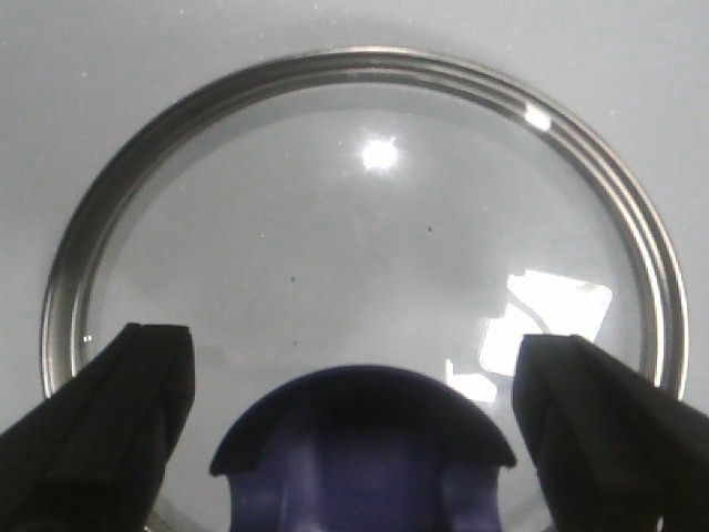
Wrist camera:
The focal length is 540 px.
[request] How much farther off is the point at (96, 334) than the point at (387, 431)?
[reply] 0.061 meters
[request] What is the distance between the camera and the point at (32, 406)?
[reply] 0.162 meters
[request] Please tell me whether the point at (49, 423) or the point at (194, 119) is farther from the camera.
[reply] the point at (194, 119)
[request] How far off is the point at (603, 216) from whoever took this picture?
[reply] 0.150 meters
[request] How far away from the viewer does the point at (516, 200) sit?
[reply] 0.149 meters
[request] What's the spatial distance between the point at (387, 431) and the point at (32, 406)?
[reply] 0.121 meters
